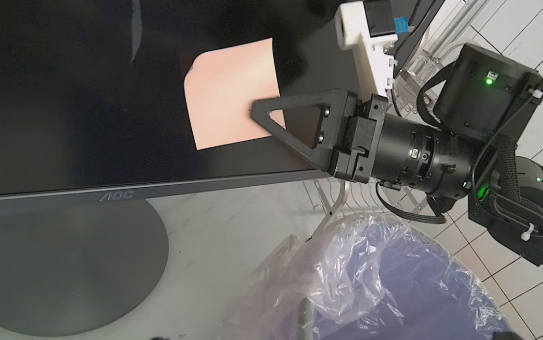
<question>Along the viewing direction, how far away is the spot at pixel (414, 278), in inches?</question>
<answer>The spot at pixel (414, 278) sits about 12.3 inches away.</answer>
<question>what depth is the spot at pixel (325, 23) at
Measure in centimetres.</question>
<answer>Somewhere near 28.7 centimetres.</answer>
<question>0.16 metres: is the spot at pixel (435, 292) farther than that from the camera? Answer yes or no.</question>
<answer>yes</answer>
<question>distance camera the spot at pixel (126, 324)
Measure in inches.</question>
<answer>About 16.0 inches from the camera.</answer>
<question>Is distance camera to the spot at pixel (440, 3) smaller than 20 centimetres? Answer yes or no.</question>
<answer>no</answer>
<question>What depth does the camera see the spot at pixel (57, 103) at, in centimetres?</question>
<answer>Its depth is about 21.6 centimetres.</answer>
